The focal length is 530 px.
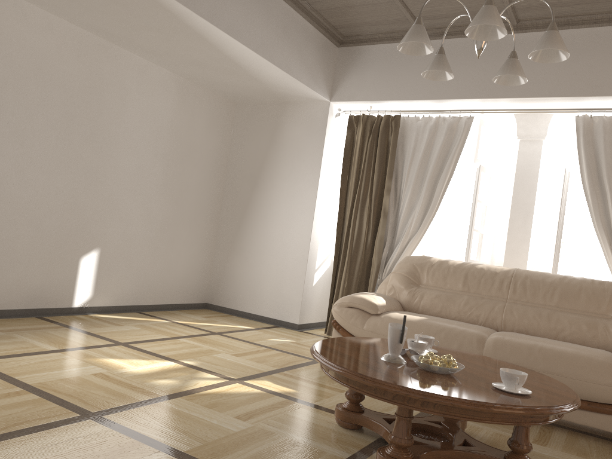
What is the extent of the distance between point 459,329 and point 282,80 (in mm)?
2747

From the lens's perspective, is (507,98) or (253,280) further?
(253,280)

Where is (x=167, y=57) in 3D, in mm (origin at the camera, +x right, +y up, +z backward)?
(-1207, 1504, -4622)

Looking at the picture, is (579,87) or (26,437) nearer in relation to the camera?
(26,437)

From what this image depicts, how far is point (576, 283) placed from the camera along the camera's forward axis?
3603mm

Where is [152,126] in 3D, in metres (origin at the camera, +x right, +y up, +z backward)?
(-1.43, 0.96, -4.94)

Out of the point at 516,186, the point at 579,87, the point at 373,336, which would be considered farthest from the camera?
the point at 516,186

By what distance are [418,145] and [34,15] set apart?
131 inches

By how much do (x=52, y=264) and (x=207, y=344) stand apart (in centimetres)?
142

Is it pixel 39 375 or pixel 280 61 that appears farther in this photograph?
pixel 280 61

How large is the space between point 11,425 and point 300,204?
11.9ft

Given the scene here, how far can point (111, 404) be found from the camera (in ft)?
7.96

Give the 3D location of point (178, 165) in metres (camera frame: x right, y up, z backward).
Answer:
(-1.26, 0.64, -5.27)

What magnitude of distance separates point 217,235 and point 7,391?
11.6 feet

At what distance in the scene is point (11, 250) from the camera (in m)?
3.92

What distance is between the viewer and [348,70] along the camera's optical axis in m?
5.23

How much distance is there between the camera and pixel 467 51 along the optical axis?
15.2 feet

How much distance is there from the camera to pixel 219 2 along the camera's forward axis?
380cm

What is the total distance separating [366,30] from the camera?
494 cm

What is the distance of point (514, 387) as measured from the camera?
206 cm

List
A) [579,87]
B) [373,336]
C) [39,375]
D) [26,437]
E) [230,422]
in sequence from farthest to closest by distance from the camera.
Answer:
[579,87]
[373,336]
[39,375]
[230,422]
[26,437]

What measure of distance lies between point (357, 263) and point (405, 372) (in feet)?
9.77

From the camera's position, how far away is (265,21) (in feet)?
14.0
